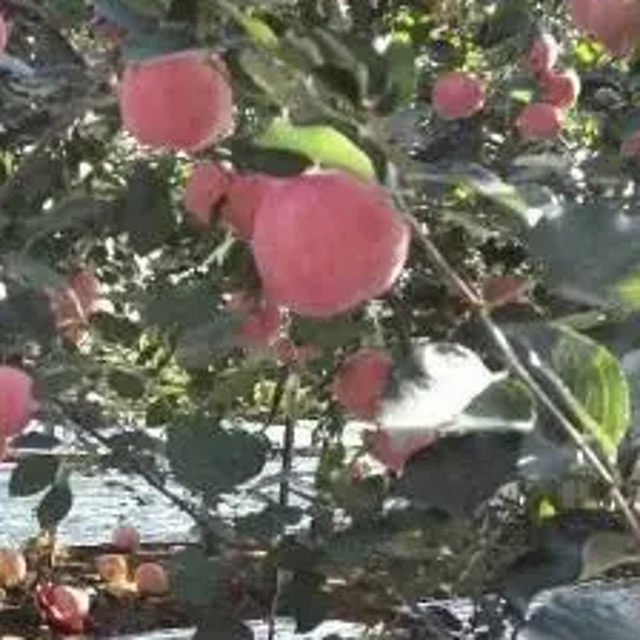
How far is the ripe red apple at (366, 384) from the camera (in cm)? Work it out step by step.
Opposite edges: (362, 348), (362, 420)
Actual size ≈ 5.7 cm
Size in pixels = 420 - 348 = 72 px
Focal length ≈ 1690 px
Distance from the camera = focal length * actual size / size in pixels = 1690 * 5.7 / 72 = 133.8 cm
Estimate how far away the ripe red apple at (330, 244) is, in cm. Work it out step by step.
Opposite edges: (250, 243), (410, 243)
Actual size ≈ 6.6 cm
Size in pixels = 410 - 250 = 160 px
Distance from the camera = focal length * actual size / size in pixels = 1690 * 6.6 / 160 = 69.7 cm
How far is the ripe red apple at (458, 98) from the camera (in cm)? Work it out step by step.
Opposite edges: (431, 95), (486, 95)
Actual size ≈ 6.0 cm
Size in pixels = 486 - 431 = 55 px
Distance from the camera = focal length * actual size / size in pixels = 1690 * 6.0 / 55 = 184.4 cm
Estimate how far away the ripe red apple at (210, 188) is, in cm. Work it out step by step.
Opposite edges: (220, 162), (190, 216)
Actual size ≈ 4.8 cm
Size in pixels = sqrt((220 - 190)^2 + (216 - 162)^2) = 62 px
Distance from the camera = focal length * actual size / size in pixels = 1690 * 4.8 / 62 = 130.8 cm
